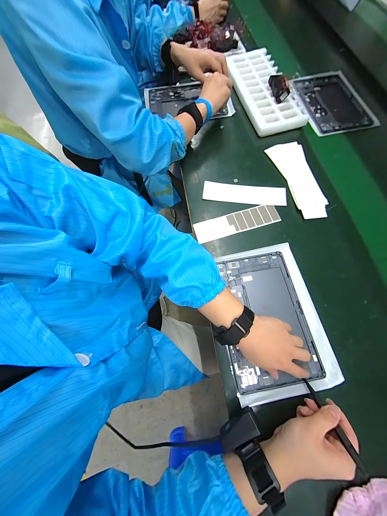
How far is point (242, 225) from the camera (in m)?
0.420
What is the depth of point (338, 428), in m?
0.253
